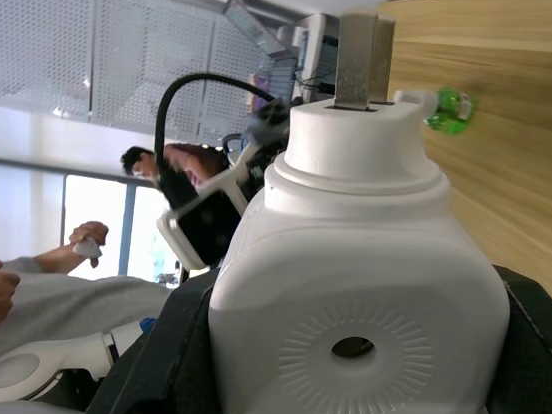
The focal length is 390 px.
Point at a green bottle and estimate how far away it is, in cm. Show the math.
Pixel: (454, 112)
Endpoints: (442, 131), (460, 92)
Size in pixels = √((460 - 442)² + (131 - 92)²) = 43 px
True size ≈ 4.1 cm
Distance = focal length · true size / size in pixels = 390 · 4.1 / 43 = 37.2 cm
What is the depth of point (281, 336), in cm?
7.2
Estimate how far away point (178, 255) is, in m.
0.25
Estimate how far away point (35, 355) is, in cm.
32.2
